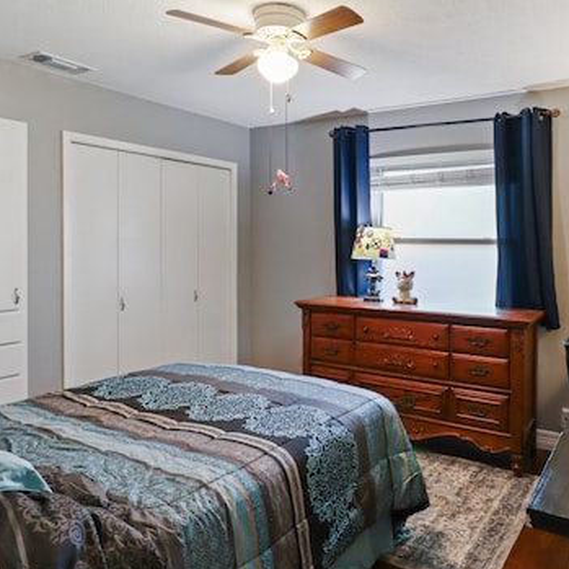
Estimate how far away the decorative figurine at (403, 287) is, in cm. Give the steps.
Opposite edges: (404, 270), (404, 304)
Actual size ~ 24.5 cm
Apparent size = 304 - 270 = 34 px
Focal length ~ 520 px
Distance = focal length * actual size / apparent size = 520 * 24.5 / 34 = 374.7 cm
